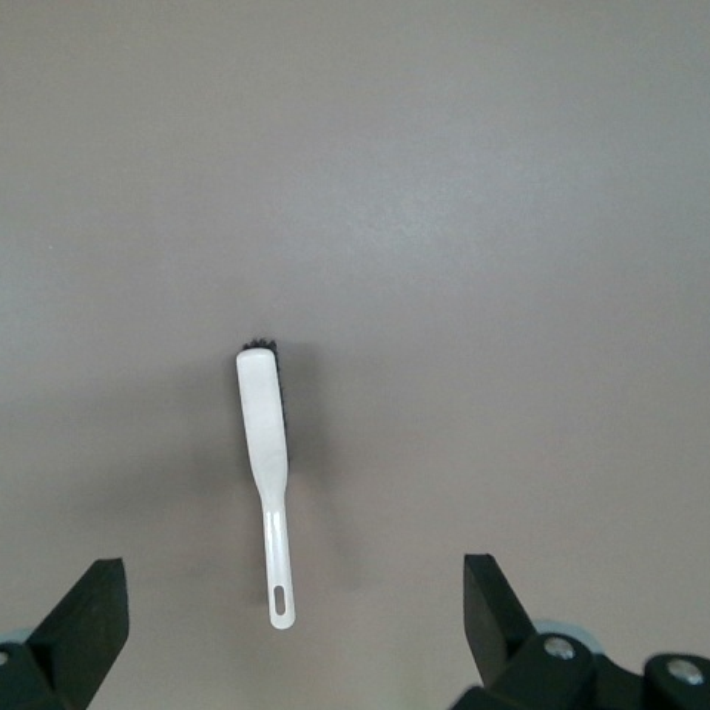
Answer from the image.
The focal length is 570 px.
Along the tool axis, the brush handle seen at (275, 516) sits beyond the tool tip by 398 mm.
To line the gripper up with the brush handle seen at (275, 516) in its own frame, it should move 44 mm left and 148 mm down.
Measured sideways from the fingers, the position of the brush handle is 44 mm left.
